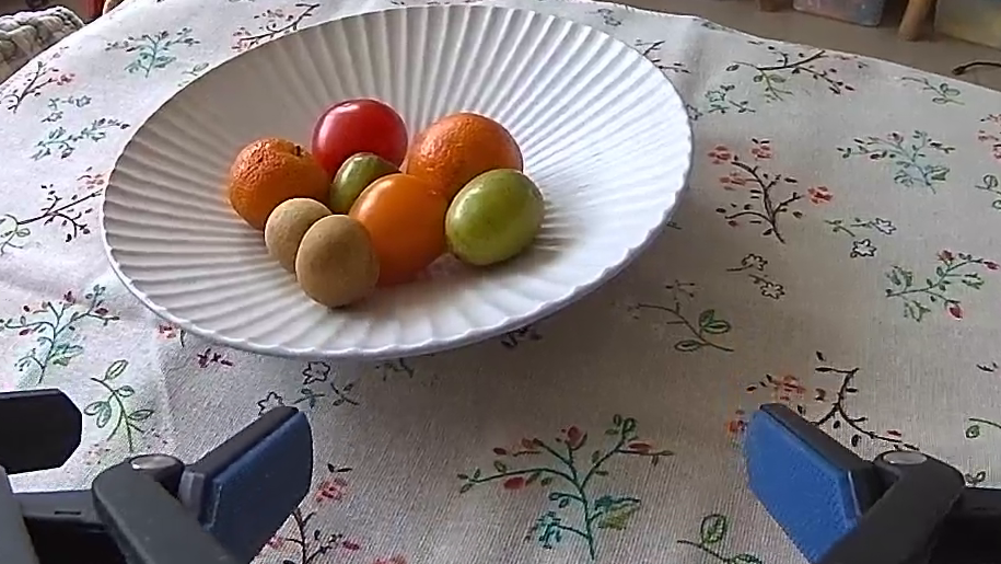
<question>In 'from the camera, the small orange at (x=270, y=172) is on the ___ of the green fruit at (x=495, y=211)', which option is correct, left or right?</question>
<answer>Left.</answer>
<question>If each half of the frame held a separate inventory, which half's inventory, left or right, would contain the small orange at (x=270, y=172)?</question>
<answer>Left.</answer>
